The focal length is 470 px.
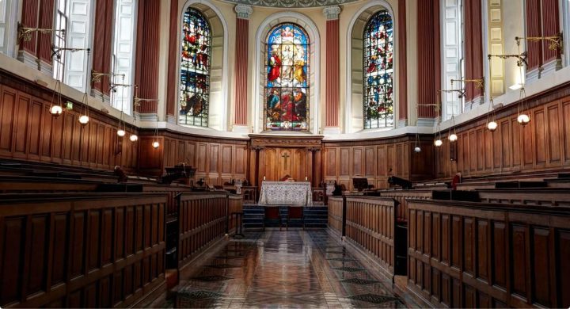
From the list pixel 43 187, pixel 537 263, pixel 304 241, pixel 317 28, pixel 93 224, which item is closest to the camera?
pixel 537 263

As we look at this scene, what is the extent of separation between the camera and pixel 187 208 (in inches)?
327

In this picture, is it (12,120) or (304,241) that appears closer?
(12,120)

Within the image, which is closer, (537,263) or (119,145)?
(537,263)

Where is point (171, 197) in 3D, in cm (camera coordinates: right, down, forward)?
(-265, 101, 1100)

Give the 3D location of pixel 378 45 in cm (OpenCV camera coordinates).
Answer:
(481, -558, 2416)

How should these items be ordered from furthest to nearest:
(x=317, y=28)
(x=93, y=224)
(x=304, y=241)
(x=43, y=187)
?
(x=317, y=28) → (x=304, y=241) → (x=43, y=187) → (x=93, y=224)

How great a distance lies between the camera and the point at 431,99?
20641mm

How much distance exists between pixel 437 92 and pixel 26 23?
1556 centimetres

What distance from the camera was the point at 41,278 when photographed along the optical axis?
3377 mm

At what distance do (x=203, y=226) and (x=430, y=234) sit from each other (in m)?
5.58

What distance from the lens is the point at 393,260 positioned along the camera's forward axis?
7.38m

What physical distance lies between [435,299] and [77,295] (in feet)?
12.2

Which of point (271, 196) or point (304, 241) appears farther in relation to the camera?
point (271, 196)

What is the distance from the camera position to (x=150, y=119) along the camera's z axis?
2053 centimetres

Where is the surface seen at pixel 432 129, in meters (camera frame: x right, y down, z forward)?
(6.40, -1.08, 20.42)

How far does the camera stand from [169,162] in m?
20.7

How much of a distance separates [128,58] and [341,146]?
10.7 metres

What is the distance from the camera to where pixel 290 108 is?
25.1m

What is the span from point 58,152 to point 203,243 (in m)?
5.99

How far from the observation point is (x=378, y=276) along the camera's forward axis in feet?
25.9

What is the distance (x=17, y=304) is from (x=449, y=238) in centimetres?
401

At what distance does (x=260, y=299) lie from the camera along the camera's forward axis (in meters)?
6.03
